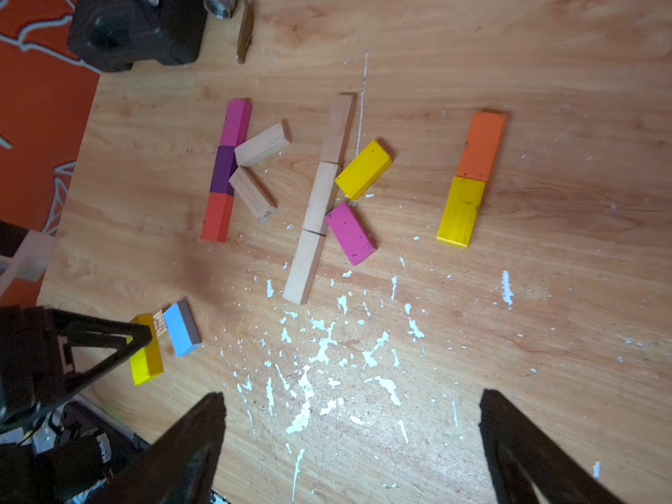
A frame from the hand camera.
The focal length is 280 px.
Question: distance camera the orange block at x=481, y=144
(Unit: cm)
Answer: 25.8

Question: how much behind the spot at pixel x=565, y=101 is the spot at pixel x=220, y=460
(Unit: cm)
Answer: 10.8

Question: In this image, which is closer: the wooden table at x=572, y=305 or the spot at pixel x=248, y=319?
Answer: wooden table at x=572, y=305

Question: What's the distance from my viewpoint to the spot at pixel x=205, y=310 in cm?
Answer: 39.0

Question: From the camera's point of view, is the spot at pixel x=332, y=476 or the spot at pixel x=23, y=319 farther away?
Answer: spot at pixel x=332, y=476

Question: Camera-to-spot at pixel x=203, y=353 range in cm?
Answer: 38.3

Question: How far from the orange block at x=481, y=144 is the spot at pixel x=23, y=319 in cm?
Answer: 39.2

